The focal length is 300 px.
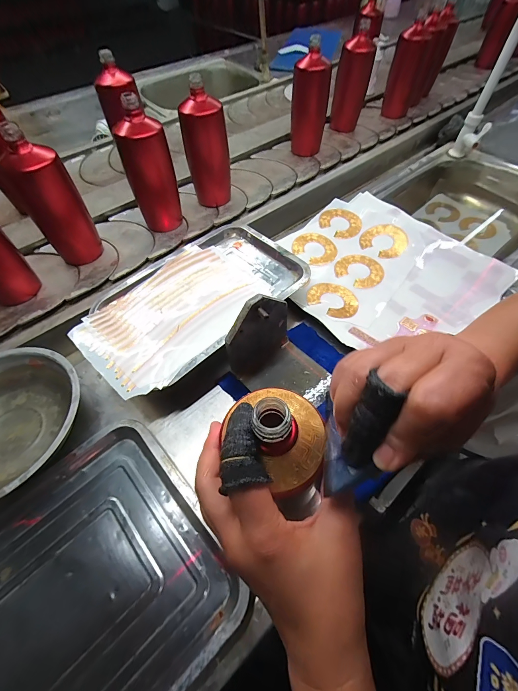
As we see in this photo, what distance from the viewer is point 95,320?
438 mm

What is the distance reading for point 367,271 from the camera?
543 mm

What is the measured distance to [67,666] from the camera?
276mm

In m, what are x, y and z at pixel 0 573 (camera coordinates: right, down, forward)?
(-0.269, 0.237, 0.315)

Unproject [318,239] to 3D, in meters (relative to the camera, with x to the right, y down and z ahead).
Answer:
(0.116, -0.208, 0.591)

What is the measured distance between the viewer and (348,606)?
6.57 inches

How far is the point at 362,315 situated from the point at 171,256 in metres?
0.328

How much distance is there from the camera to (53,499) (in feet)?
1.150

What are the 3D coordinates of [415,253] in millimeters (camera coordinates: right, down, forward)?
(287, -168, 554)

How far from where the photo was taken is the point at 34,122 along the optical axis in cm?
97.4

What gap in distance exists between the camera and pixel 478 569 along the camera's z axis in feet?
0.696

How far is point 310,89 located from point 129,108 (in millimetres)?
457

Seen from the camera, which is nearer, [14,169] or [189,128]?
[14,169]

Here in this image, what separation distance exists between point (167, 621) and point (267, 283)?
0.417 metres

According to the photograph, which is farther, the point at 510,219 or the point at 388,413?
the point at 510,219

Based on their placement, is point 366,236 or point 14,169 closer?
point 14,169

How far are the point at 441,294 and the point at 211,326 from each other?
0.384 meters

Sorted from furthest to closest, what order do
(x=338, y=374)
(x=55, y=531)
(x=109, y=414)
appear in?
(x=109, y=414) > (x=55, y=531) > (x=338, y=374)

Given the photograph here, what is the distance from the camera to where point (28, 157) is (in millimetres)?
434

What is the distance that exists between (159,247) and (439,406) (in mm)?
555

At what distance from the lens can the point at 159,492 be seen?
355mm

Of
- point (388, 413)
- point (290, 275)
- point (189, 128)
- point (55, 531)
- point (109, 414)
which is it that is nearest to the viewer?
point (388, 413)

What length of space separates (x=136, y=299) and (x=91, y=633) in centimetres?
38.8
